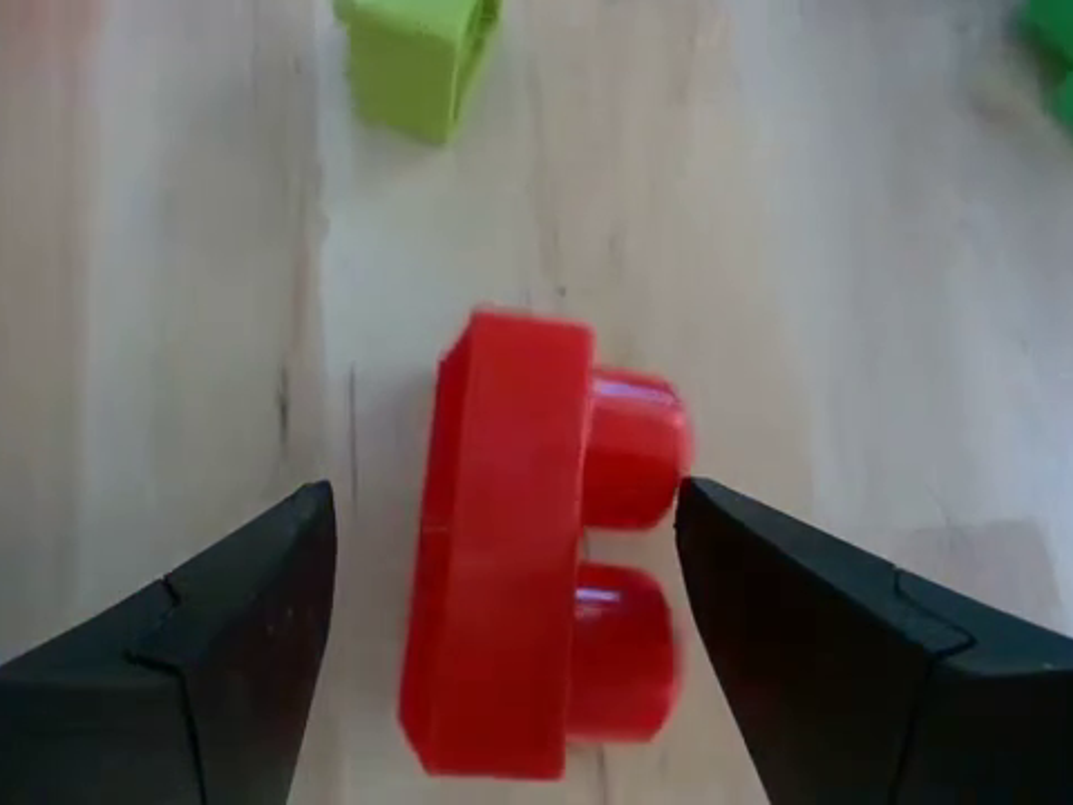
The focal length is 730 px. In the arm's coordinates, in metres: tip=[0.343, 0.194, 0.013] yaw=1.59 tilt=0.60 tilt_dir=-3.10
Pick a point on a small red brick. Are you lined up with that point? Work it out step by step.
Small red brick: pixel (524, 557)
Spot straight below the gripper: (527, 521)
Gap right in the image ≈ -0.001 m
Gap up in the image ≈ -0.005 m
Image right, in the arm's axes = (cos(yaw), sin(yaw)) = (cos(1.59), sin(1.59)) = (-0.019, 1.000)
Image up, in the arm's axes = (-sin(yaw), cos(yaw)) = (-1.000, -0.019)
Move = gap right · image right + gap up · image up = -0.001 · (-0.019, 1.000) + (-0.005) · (-1.000, -0.019) = (0.005, -0.001) m
Goal = tip + move = (0.343, 0.194) + (0.005, -0.001) = (0.348, 0.193) m
Length of the move = √(0.005² + (-0.001)²) = 0.005 m
Lined up (within 0.02 m)? 0.005 < 0.02, so yes
